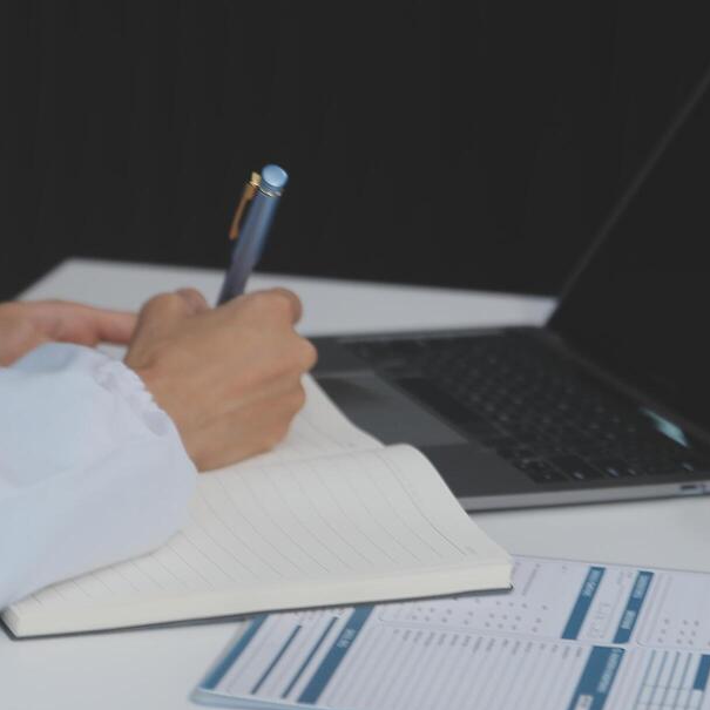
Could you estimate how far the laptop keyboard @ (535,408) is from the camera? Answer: 127.7cm.
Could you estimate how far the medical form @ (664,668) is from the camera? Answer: 99.5cm.
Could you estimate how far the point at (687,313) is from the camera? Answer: 129.8cm.
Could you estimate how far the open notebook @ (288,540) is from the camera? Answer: 108.4cm.
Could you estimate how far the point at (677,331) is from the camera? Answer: 129.9cm.
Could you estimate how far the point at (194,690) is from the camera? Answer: 97.9cm.
